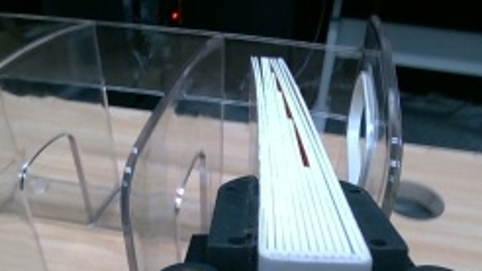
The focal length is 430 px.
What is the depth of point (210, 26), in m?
1.540
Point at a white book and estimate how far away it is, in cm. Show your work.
Pixel: (314, 254)
Opposite edges: (260, 247), (366, 247)
Apparent size = 366 - 260 = 106 px
True size ~ 1.8 cm
Distance = focal length * true size / apparent size = 430 * 1.8 / 106 = 7.3 cm
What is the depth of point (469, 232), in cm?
30.5
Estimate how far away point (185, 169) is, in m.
0.201
